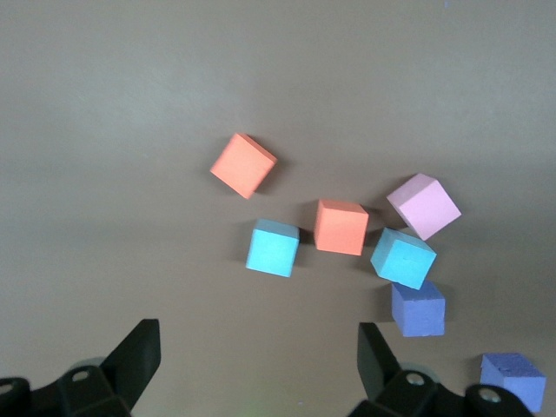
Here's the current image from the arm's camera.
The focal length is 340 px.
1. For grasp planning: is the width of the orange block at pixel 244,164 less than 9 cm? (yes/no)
yes
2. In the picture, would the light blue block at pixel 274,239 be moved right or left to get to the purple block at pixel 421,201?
right
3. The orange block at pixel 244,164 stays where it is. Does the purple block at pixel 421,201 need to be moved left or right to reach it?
left
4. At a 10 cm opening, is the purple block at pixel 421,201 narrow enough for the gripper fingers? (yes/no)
yes
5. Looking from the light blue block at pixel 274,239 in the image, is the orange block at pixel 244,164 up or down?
up
